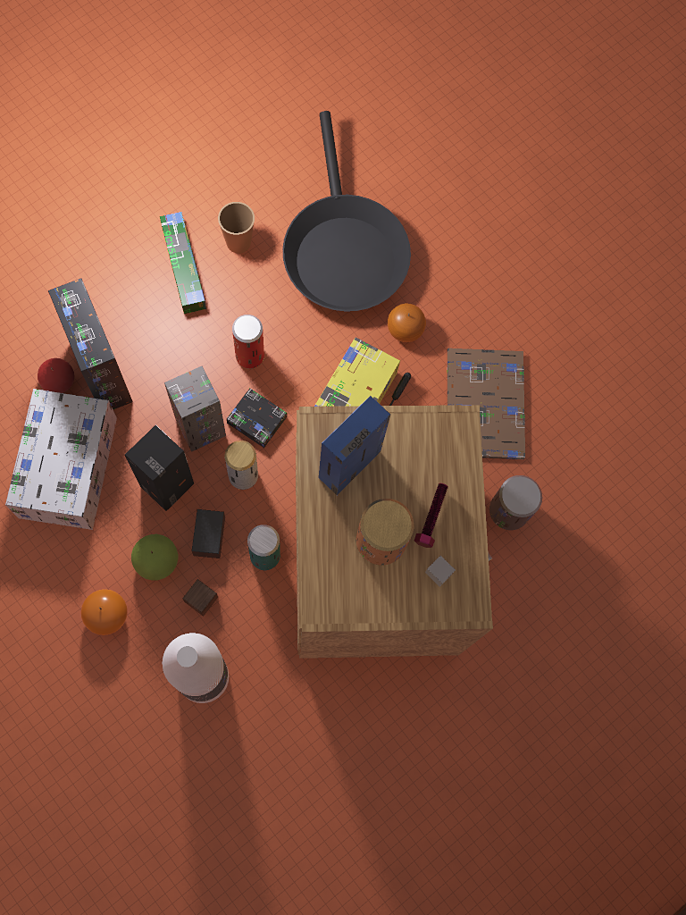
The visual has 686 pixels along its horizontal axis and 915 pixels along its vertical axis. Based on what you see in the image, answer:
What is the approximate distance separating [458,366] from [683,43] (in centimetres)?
87.2

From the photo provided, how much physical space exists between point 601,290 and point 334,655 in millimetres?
864

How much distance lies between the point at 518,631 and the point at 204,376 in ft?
2.287

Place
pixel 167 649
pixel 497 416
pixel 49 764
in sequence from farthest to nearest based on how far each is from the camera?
pixel 497 416 → pixel 49 764 → pixel 167 649

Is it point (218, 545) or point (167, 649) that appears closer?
point (167, 649)

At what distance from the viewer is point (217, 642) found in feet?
6.359

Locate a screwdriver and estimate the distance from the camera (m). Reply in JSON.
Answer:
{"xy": [400, 387], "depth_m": 2.070}

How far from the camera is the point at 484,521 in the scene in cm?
166.7

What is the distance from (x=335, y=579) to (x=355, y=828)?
1.623 ft

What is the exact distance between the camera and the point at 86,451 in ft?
6.297

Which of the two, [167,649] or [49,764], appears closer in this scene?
[167,649]

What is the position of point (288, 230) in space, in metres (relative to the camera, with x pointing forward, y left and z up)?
(2.114, 0.103, 0.426)

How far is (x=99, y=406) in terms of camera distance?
1.943 m

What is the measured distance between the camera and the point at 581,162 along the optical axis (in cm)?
223.4

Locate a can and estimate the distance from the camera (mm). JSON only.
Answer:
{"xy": [263, 547], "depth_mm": 1852}

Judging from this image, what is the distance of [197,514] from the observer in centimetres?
195.6

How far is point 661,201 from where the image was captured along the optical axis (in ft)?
7.276

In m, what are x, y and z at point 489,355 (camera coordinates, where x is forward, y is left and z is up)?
(2.097, -0.271, 0.190)

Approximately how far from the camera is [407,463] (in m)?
1.687
